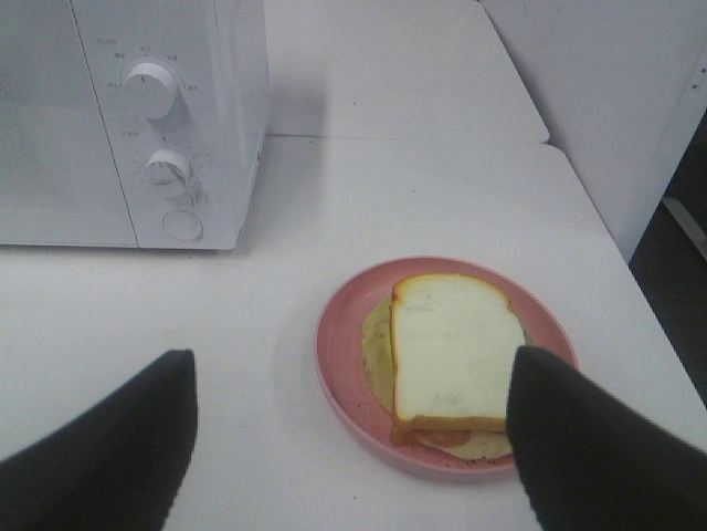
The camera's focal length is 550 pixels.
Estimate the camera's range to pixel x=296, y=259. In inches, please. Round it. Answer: 22 in
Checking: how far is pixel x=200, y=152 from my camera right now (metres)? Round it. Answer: 0.47 m
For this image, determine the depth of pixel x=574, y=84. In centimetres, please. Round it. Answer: 71 cm
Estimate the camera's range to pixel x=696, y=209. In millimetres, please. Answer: 1930 mm
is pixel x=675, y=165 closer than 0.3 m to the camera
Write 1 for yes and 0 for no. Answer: 0
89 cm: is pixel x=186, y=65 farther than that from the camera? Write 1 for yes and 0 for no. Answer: 0
